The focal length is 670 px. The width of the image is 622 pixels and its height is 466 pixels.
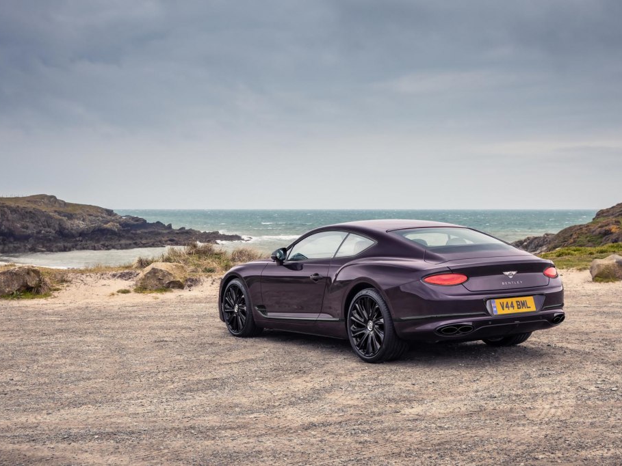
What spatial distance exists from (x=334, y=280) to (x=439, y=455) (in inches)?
137

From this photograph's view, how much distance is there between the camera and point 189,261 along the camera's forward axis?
20791 millimetres

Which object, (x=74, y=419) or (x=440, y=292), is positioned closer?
(x=74, y=419)

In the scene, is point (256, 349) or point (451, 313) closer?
point (451, 313)

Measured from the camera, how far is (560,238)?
4149 centimetres

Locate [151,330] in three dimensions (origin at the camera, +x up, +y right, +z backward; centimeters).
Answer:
(-145, -237, -996)

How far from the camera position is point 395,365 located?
682cm

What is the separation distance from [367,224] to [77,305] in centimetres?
819

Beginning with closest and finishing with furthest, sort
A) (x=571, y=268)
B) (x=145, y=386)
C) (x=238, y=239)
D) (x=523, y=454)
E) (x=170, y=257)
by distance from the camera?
(x=523, y=454)
(x=145, y=386)
(x=571, y=268)
(x=170, y=257)
(x=238, y=239)

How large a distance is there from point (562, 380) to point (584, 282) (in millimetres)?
10668

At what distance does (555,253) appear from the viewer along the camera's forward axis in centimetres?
2294

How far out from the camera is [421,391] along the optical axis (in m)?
5.72

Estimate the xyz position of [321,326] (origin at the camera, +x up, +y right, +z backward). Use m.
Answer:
(-1.07, 0.12, -7.68)

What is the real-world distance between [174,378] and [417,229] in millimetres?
3043

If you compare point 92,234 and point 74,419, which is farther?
point 92,234

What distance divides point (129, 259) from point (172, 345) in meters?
36.7

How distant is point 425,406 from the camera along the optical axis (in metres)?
5.22

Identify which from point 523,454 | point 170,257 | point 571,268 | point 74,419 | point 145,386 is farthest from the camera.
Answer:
point 170,257

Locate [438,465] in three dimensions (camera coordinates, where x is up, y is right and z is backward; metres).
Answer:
(-1.37, 0.75, -3.94)

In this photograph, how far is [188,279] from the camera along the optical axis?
1695 cm

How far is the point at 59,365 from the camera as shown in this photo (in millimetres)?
7297

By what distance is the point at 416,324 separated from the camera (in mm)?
6463

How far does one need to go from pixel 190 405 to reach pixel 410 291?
7.73ft
